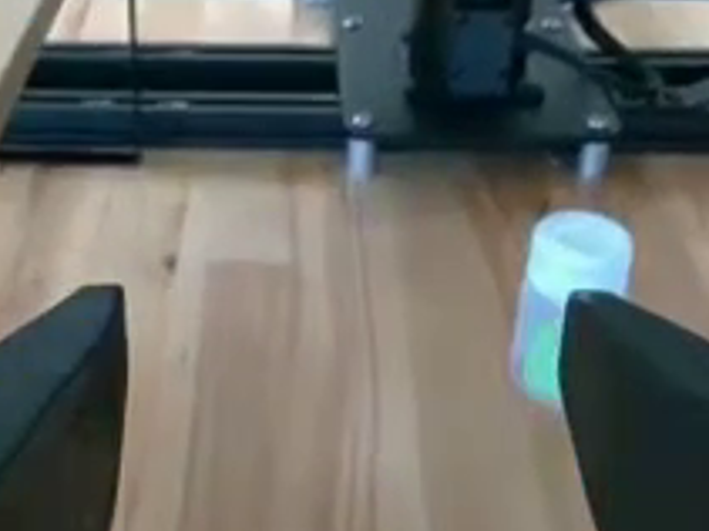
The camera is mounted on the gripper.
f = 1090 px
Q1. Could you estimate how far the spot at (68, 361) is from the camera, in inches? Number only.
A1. 3

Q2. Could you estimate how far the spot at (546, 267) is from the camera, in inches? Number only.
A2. 14

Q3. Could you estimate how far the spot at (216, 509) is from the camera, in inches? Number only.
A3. 13

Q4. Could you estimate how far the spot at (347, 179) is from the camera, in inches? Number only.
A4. 19

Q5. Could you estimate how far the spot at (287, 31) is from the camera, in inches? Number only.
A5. 23

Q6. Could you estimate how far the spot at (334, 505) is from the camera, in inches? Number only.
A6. 13

